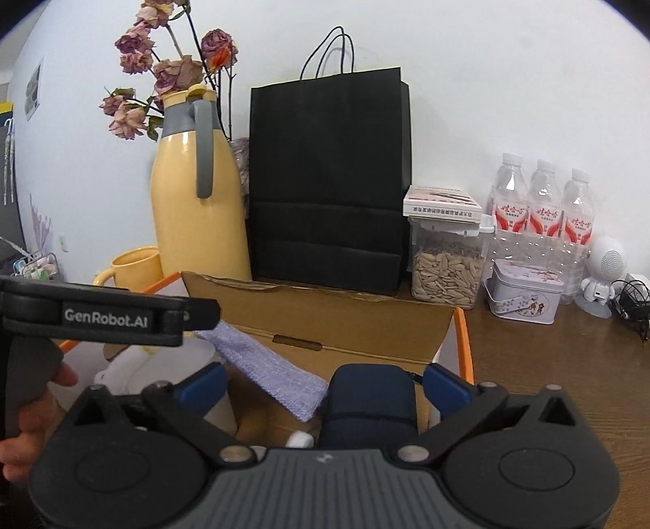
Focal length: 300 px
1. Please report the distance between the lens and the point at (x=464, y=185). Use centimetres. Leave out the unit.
44.9
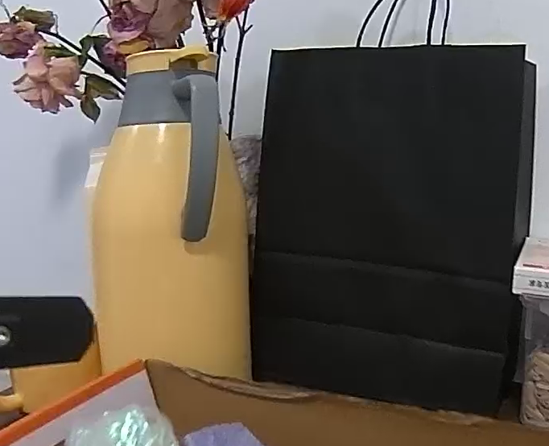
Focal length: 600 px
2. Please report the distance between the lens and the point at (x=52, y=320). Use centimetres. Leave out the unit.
15.6
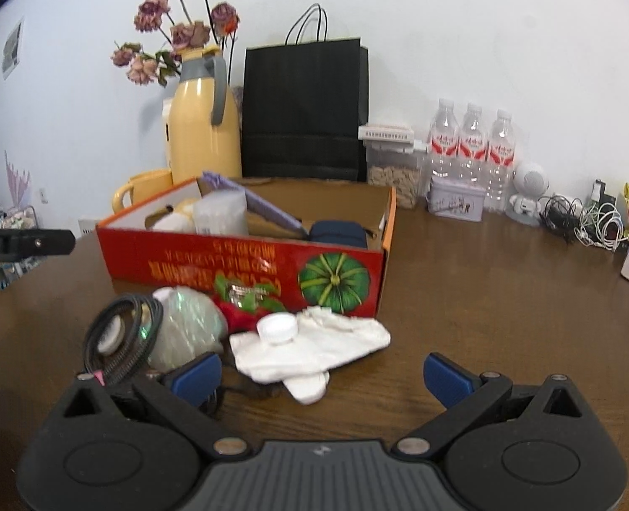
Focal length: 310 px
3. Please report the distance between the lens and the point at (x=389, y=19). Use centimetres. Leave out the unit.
52.8
